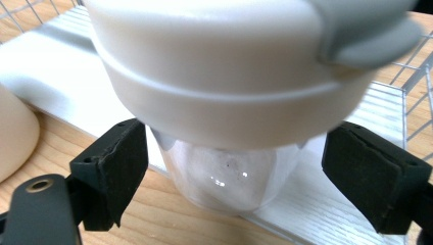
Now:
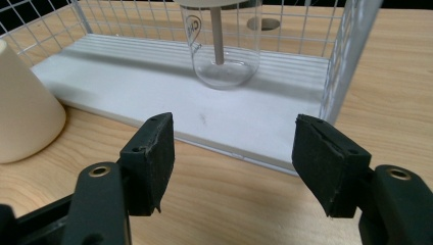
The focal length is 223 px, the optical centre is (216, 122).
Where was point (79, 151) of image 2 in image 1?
hidden
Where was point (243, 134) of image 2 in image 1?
[297, 204]
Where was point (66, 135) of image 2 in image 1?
[38, 160]
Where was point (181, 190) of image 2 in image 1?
out of view
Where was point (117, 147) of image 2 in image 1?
hidden
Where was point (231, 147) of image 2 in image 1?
[279, 225]
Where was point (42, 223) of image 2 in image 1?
on the gripper
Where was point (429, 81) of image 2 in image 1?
out of view
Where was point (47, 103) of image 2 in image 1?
[8, 117]
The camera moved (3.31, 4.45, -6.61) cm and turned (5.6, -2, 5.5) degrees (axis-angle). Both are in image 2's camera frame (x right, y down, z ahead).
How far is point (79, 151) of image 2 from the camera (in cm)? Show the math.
Same point in image 1: hidden, so can't triangulate
Depth by eye ≈ 21.8 cm
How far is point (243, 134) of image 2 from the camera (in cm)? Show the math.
Same point in image 1: (297, 204)
Lens distortion: small
With the camera's turn undone = (297, 204) rotated by (-5.6, 2, -5.5) degrees = (318, 222)
Parallax in y = 222 - 134 = 88 px
Pixels from centre = 222 - 122 = 100 px
Depth = (focal length * move down - pixels from centre * move ahead) / parallax = (223 * 4.45 - 100 * (-6.61)) / 88 = (992.35 - (-661)) / 88 = 1653.35 / 88 = 18.8 cm
